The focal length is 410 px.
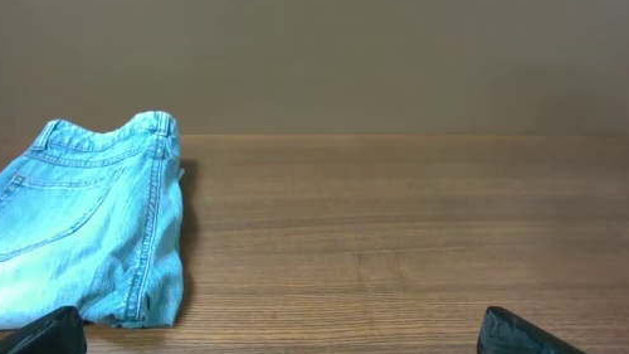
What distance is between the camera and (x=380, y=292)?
348 mm

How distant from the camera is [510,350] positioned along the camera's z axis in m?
0.09

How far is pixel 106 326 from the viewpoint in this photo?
0.971ft

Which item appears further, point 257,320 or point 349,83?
point 349,83

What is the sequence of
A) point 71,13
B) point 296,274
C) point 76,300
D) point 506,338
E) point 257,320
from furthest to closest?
point 71,13 → point 296,274 → point 257,320 → point 76,300 → point 506,338

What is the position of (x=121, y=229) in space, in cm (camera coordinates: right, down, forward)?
(-15.8, 4.3, 32.2)

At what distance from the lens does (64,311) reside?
84mm

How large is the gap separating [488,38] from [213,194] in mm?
429

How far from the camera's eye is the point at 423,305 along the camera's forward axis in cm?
33.8

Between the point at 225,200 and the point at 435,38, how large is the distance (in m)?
0.36

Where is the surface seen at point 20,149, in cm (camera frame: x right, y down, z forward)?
(-41.2, -3.9, 54.1)

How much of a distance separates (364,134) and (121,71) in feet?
1.20

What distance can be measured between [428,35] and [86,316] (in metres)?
0.52

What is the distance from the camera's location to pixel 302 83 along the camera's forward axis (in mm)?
589

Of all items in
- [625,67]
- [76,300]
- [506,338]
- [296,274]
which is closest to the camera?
[506,338]

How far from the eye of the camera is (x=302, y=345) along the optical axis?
0.968 feet

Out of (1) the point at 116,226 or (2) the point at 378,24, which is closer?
(1) the point at 116,226

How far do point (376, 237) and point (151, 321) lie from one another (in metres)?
0.22

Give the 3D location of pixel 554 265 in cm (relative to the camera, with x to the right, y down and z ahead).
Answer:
(22.1, 8.2, 39.1)

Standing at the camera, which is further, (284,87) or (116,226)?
(284,87)

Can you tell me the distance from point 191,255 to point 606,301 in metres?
0.36

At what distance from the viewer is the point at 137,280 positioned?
0.29 metres

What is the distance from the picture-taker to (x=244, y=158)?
0.55 m
